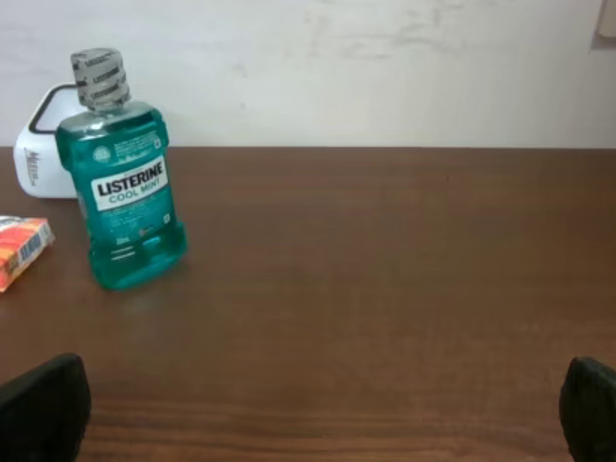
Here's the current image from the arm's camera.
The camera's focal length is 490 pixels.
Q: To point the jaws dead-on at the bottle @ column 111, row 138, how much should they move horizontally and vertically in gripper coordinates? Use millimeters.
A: Left by 145 mm, down by 26 mm
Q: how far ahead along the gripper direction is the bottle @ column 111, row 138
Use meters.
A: About 0.245 m
